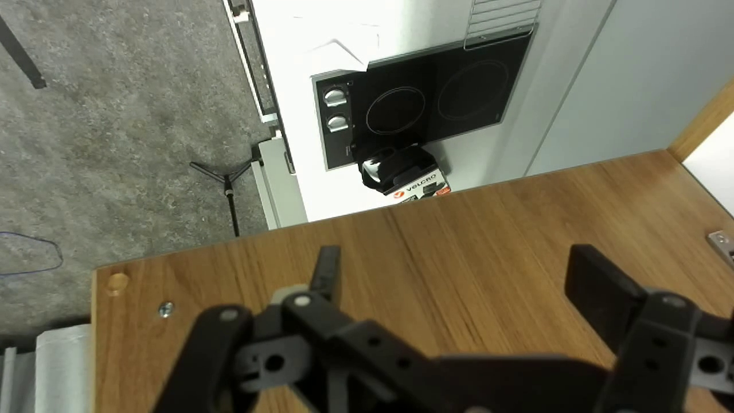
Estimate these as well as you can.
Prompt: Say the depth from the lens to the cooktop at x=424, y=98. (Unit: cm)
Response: ~94.0 centimeters

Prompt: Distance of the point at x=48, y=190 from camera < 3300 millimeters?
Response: Yes

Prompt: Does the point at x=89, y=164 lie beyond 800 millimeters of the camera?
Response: Yes

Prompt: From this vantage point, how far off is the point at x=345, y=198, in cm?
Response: ~114.6 centimeters

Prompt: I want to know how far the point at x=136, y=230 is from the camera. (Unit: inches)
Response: ~84.2 inches

